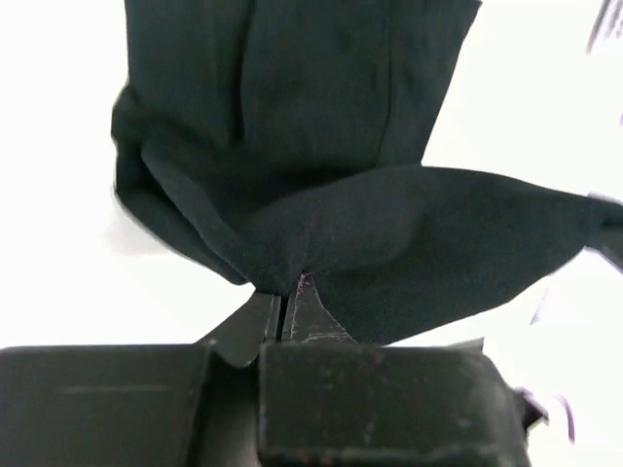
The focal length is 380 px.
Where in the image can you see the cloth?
[389, 233]

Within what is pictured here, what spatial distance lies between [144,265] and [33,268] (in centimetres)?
7.2

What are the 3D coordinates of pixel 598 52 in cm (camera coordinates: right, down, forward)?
(37.4, -23.6, 48.2)

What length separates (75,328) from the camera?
0.951 feet

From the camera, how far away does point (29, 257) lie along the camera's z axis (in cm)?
25.5

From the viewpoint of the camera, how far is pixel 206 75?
25.4 centimetres

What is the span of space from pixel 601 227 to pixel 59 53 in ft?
1.12

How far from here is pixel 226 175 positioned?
281mm

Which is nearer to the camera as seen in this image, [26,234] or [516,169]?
[26,234]

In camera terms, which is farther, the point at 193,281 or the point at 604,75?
the point at 604,75

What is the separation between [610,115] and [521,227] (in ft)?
1.59

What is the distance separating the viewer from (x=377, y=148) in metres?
0.35

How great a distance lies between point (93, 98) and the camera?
0.24m

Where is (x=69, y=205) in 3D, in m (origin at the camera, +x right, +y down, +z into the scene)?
(-0.158, -0.021, 0.255)

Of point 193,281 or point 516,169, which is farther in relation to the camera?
point 516,169

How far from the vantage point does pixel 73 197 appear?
0.25m

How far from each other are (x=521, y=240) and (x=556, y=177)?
403 millimetres

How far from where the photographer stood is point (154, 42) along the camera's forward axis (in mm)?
236
